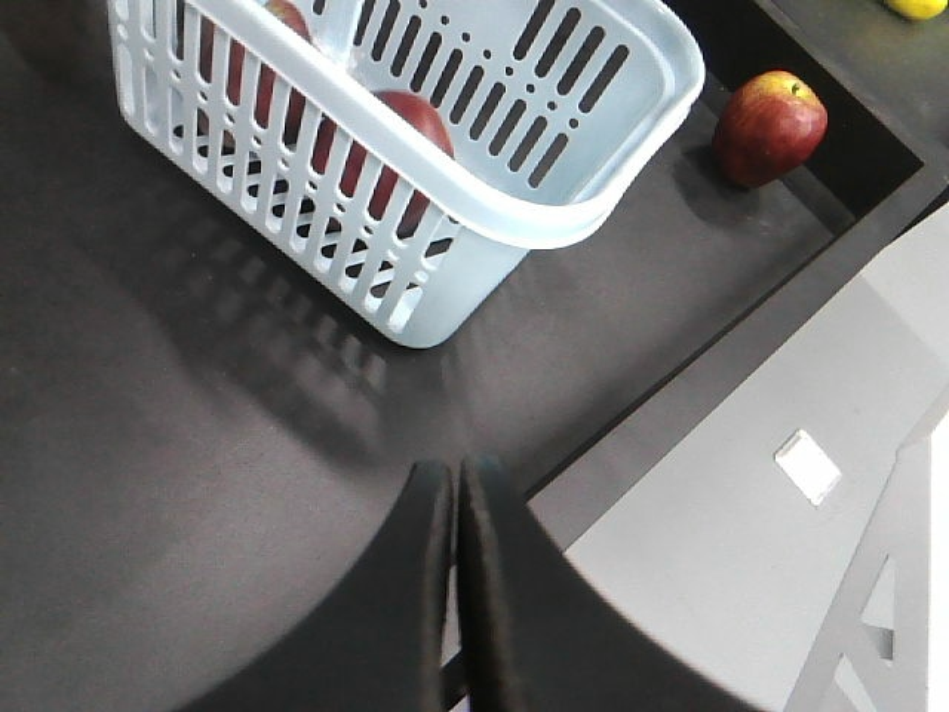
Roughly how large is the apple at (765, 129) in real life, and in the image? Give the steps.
Real size ≈ 7.1 cm
Endpoints: (731, 95), (799, 163)
Apparent size = √((799 − 731)² + (163 − 95)²) = 96 px
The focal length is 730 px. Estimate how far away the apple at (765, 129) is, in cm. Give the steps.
Depth = focal length × real size ÷ apparent size = 730 × 7.1 ÷ 96 = 54.0 cm
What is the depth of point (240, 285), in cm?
37.9
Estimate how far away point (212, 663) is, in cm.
28.6
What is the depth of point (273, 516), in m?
0.324
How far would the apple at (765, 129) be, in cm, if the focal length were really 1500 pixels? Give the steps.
Depth = focal length × real size ÷ apparent size = 1500 × 7.1 ÷ 96 = 110.9 cm
